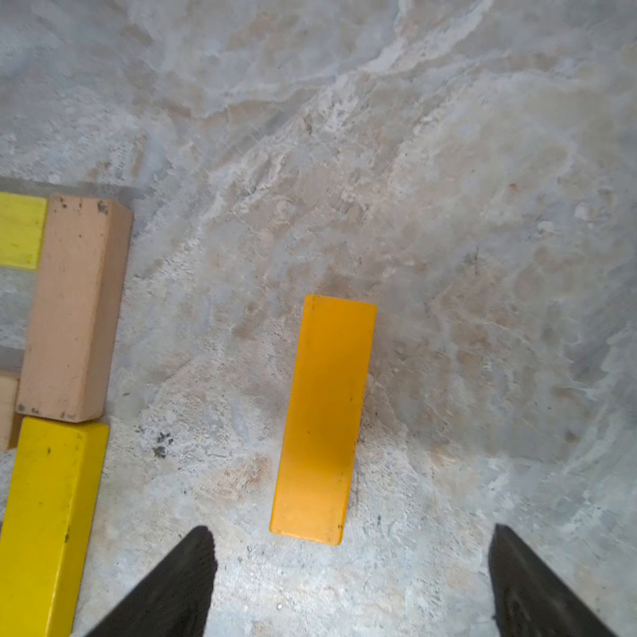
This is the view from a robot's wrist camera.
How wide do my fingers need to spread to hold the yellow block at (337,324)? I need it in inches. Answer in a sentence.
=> The yellow block at (337,324) has a width of 1.2 in.
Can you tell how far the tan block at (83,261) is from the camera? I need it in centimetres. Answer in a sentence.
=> The tan block at (83,261) sits 15.5 cm from the camera.
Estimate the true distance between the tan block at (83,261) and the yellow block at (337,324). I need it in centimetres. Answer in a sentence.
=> The yellow block at (337,324) lies at a distance from the tan block at (83,261) of about 11.4 cm.
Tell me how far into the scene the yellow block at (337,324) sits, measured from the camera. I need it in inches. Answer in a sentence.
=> Measured from the camera, the yellow block at (337,324) is 5.7 in away.
